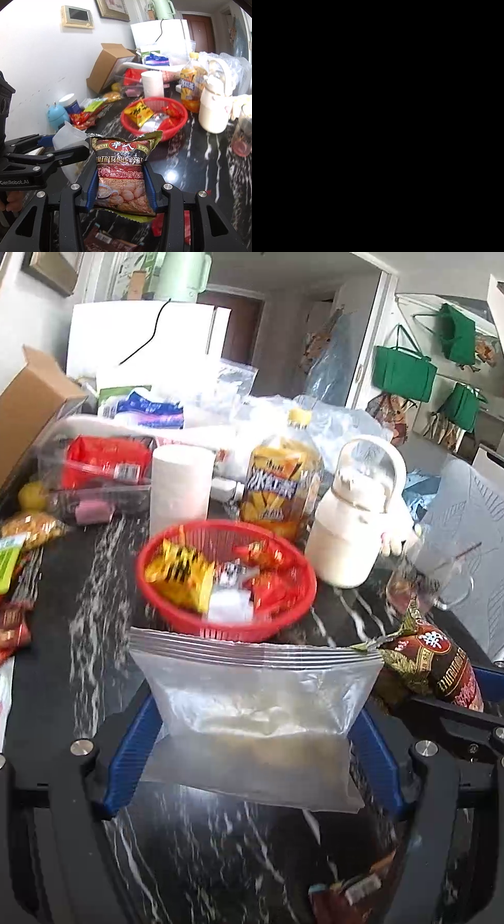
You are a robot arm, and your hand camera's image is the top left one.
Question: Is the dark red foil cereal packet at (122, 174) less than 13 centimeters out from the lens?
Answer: yes

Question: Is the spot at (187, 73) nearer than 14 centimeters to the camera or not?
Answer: no

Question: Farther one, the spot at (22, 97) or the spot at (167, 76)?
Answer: the spot at (167, 76)

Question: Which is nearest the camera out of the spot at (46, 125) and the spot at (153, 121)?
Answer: the spot at (153, 121)

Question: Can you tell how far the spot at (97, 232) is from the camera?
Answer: 14.0 centimeters

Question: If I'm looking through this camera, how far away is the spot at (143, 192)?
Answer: 9.1 centimeters

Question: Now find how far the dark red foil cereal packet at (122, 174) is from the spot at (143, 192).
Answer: 2.5 centimeters

